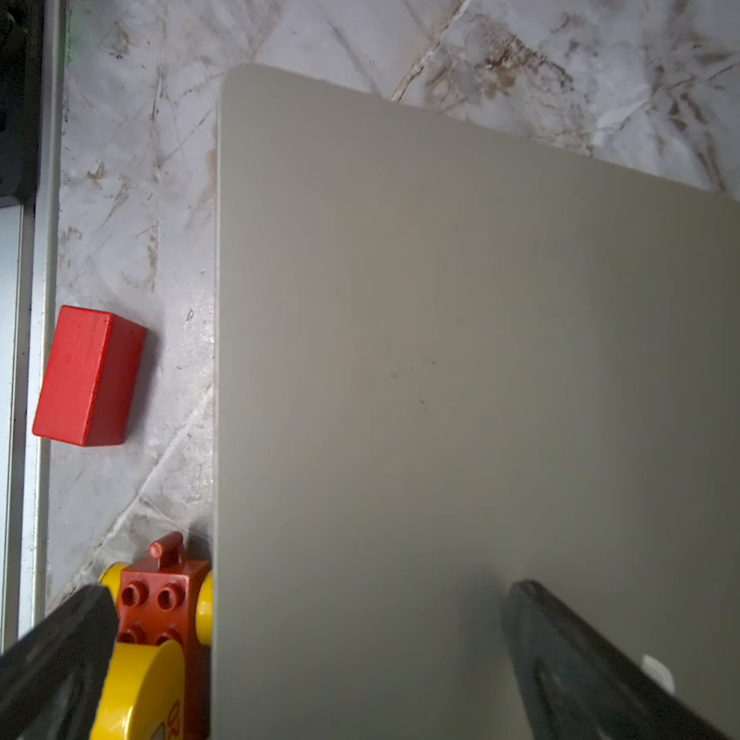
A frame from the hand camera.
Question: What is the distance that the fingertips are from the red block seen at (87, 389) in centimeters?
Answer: approx 14.4 cm

